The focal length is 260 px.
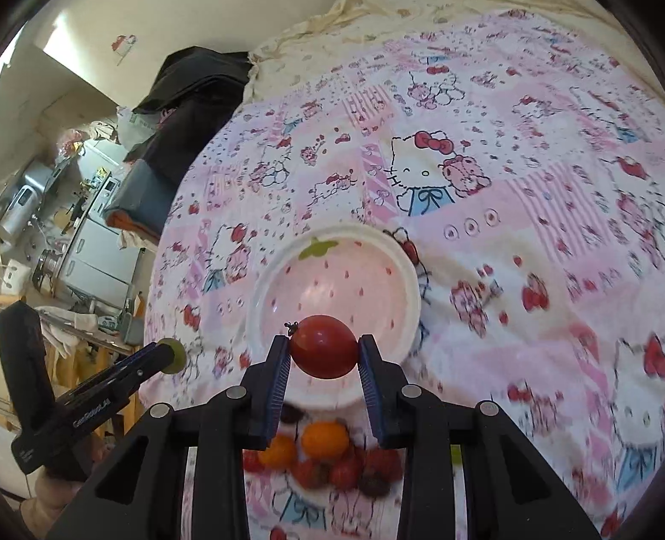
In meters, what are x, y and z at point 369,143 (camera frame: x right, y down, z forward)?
(0.055, -0.183, 0.346)

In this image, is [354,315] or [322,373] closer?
[322,373]

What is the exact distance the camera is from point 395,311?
24.4cm

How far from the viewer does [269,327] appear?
30.1 centimetres

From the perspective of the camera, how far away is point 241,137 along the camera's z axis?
56.8 centimetres

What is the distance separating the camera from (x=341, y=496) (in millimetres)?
170

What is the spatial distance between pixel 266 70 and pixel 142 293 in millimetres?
2007

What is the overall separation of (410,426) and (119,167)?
129.52 inches

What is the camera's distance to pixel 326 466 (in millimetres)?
185

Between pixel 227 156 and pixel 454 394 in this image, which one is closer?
pixel 454 394

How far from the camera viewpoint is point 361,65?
486mm

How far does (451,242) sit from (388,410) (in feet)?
0.642

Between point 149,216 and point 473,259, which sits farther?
point 149,216

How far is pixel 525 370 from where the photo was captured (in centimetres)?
15.7

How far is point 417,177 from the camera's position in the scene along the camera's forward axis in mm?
278

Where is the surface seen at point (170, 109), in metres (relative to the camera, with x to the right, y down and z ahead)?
(-0.698, -0.711, 0.823)

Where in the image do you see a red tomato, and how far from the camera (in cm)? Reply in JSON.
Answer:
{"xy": [323, 352], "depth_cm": 11.0}
